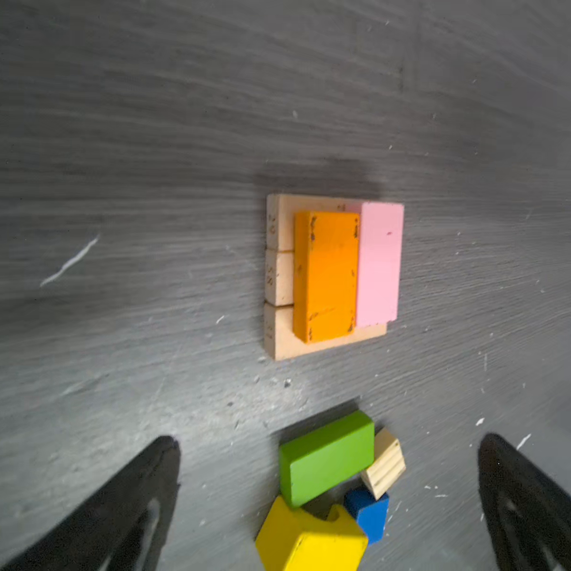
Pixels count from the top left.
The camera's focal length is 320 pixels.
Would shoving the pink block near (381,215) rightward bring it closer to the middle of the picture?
No.

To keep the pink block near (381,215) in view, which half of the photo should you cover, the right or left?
Left.

